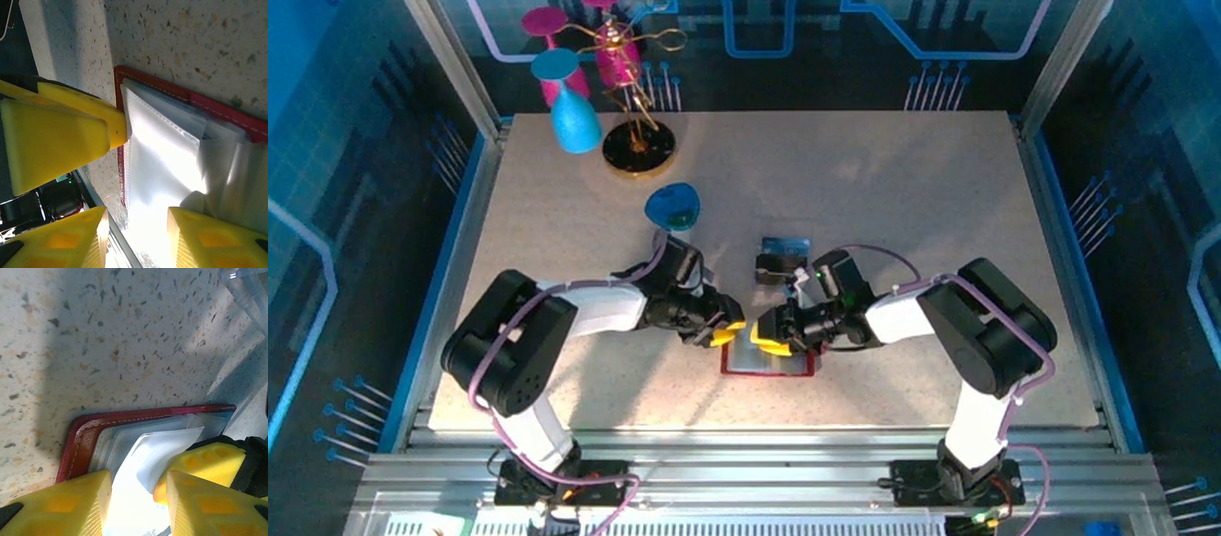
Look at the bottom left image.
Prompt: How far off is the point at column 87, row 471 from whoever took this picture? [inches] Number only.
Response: 3.4

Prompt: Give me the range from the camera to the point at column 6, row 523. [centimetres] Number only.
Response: 5.5

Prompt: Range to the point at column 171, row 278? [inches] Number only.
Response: 2.8

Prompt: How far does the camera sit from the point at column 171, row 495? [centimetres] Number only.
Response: 7.9

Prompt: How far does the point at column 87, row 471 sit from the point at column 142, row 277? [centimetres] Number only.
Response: 7.2

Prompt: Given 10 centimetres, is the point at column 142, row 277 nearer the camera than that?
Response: Yes

